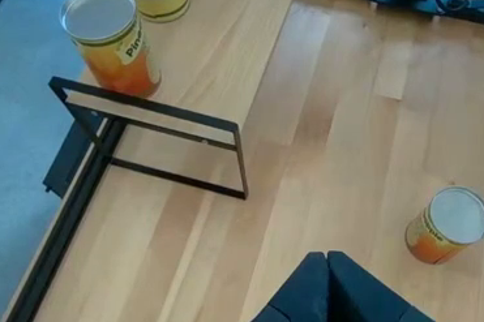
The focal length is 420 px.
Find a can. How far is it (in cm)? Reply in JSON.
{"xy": [452, 223], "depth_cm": 46.6}
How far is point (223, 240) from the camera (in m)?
0.553
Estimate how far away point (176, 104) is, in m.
0.460
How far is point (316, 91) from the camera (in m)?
0.647
